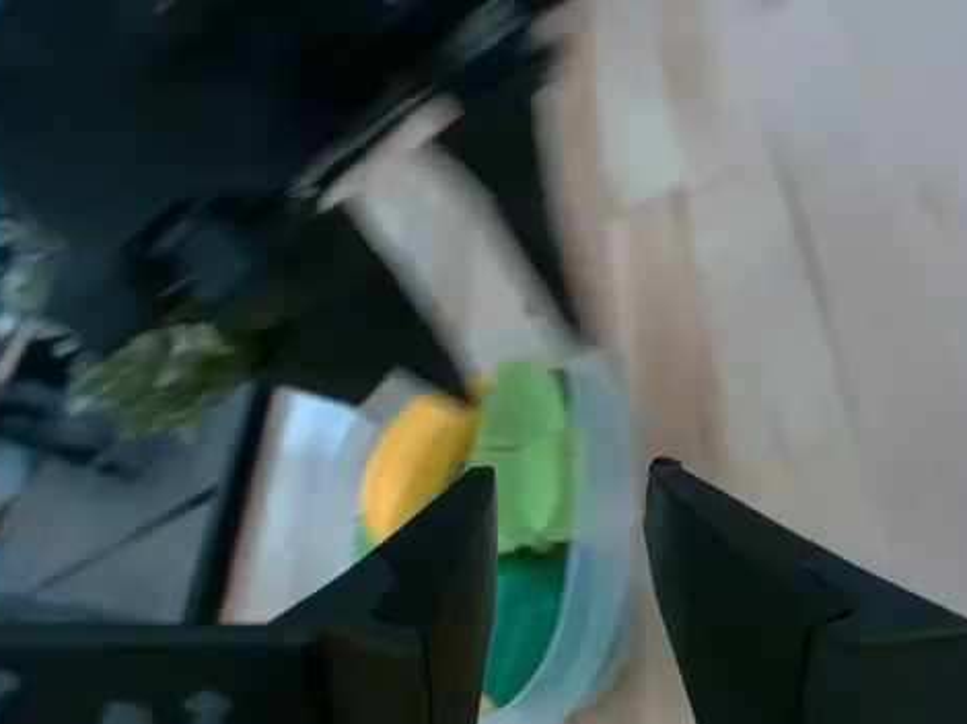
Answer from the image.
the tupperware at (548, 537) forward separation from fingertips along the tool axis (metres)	0.10
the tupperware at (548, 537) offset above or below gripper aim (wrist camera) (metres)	down by 0.07
